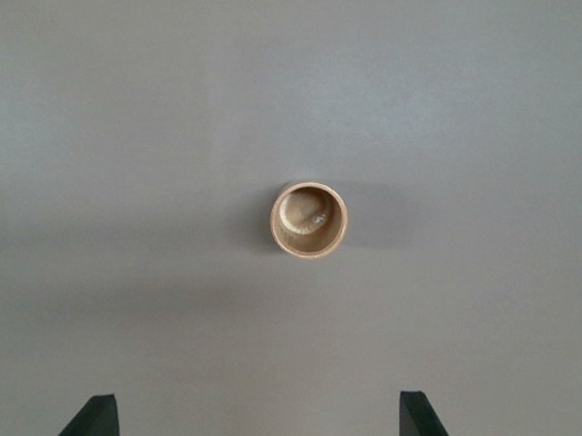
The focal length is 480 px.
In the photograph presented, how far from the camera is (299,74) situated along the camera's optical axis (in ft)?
1.98

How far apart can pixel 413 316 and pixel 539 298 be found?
0.570ft

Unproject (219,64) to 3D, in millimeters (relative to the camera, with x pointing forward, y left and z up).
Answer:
(602, 90, 192)

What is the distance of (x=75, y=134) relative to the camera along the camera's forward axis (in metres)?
0.61

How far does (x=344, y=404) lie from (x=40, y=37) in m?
0.63

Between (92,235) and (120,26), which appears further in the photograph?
(92,235)

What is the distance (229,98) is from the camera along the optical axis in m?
0.61

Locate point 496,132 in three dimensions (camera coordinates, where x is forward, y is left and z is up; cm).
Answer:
(61.5, -26.4, 11.0)

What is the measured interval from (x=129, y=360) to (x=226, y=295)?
16.6cm

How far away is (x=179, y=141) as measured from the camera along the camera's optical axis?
61.6 cm

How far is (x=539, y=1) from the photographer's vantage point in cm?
59.1

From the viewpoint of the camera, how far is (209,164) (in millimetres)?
620

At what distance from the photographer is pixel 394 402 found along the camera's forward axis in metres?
0.67

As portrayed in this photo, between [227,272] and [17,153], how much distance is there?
31.2cm

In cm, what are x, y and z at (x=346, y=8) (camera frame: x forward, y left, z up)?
(59.2, -6.9, 25.9)

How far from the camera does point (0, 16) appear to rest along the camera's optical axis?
0.59 m

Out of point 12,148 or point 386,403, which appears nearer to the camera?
point 12,148

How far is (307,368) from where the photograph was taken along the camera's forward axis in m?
0.66

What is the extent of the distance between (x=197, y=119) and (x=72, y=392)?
42.1 cm

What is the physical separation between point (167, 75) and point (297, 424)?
1.660ft

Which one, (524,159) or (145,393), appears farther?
(145,393)
